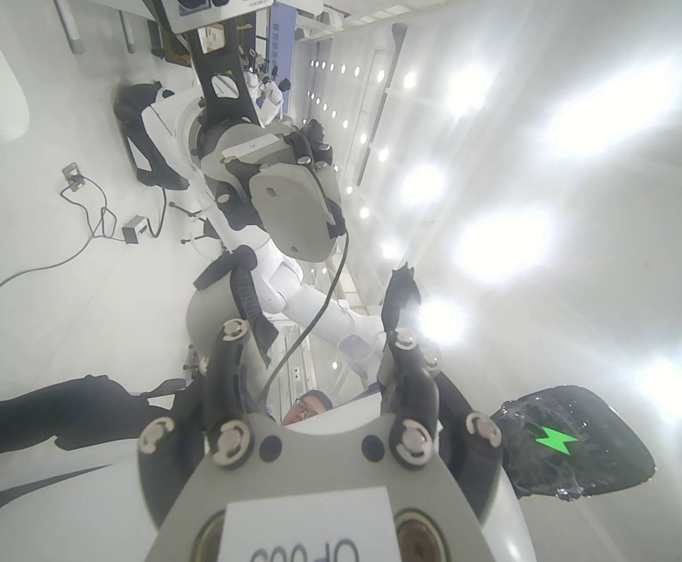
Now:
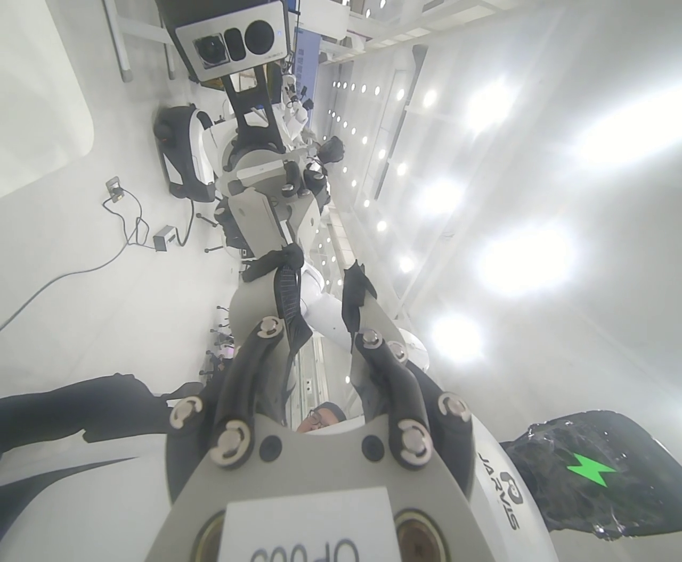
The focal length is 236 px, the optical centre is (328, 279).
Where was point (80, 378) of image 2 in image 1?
[50, 381]
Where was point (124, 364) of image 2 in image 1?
[97, 365]
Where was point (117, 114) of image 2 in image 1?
[69, 92]
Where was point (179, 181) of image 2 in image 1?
[147, 167]
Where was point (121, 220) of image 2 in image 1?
[83, 210]
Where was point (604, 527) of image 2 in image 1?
[567, 490]
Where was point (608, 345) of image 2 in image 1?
[574, 321]
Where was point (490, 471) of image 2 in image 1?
hidden
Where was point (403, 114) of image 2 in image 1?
[384, 97]
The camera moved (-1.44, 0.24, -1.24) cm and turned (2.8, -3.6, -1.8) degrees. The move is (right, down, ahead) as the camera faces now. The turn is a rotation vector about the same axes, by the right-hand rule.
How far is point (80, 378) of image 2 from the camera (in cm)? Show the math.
In image 1: (50, 381)
Lens distortion: small
Corrected for the turn = (50, 381) rotated by (-2.8, 3.6, 1.8) degrees = (75, 379)
Shift in x = 75 − 80 = -5 px, too small to triangulate
Estimated depth ≈ 121.8 cm
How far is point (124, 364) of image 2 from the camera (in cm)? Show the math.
In image 1: (97, 365)
Lens distortion: small
Corrected for the turn = (97, 365) rotated by (-2.8, 3.6, 1.8) degrees = (118, 366)
Shift in x = 118 − 124 = -6 px, too small to triangulate
Estimated depth ≈ 157.8 cm
